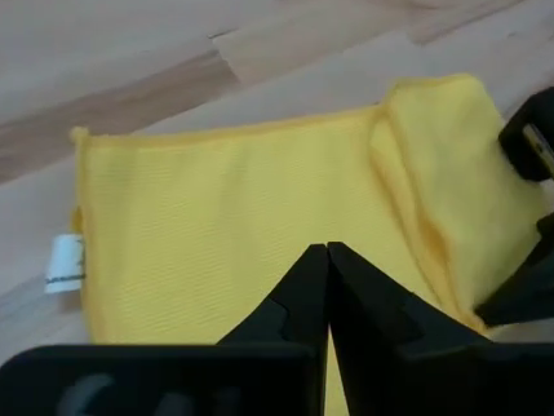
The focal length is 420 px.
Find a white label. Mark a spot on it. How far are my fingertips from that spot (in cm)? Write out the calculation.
Where the fingertips would meet: pixel (324, 261), depth ≈ 11.0 cm
White label: pixel (66, 262), depth ≈ 17.3 cm
Ahead = object depth - fingertip depth = 17.3 - 11.0 = 6.3 cm
Right of the fingertips ≈ -10.1 cm
Down from the fingertips ≈ 1.2 cm
Total distance = √(ahead² + right² + down²) = √(6.3² + (-10.1)² + 1.2²) = 12.0 cm
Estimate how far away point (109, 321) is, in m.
0.169
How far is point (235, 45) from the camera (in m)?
0.251
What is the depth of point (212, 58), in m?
0.241
